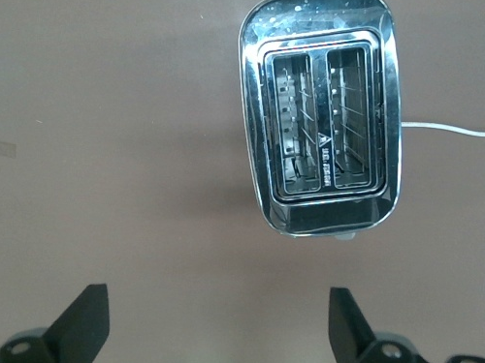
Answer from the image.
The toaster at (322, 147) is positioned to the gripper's right.
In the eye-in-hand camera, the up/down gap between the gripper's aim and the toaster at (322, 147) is 1.8 inches up.
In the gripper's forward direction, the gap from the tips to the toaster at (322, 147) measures 8.8 inches.
